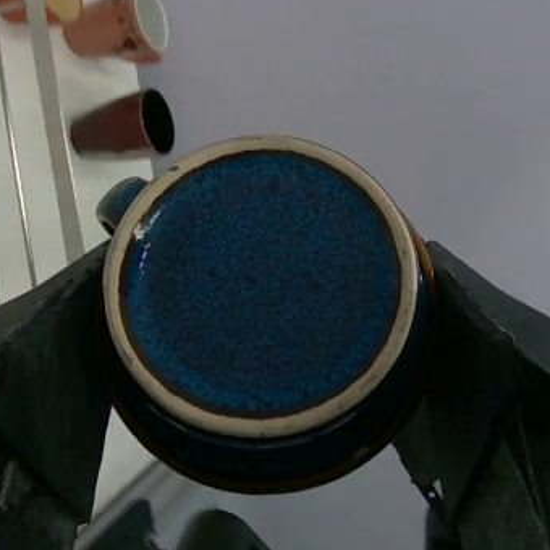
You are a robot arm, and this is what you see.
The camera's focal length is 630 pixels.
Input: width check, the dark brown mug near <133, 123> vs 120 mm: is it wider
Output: No.
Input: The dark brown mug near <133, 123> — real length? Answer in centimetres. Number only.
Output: 9.5
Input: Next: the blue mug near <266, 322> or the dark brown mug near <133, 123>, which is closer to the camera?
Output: blue mug
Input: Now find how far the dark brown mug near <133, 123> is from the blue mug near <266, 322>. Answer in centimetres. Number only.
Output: 51.0
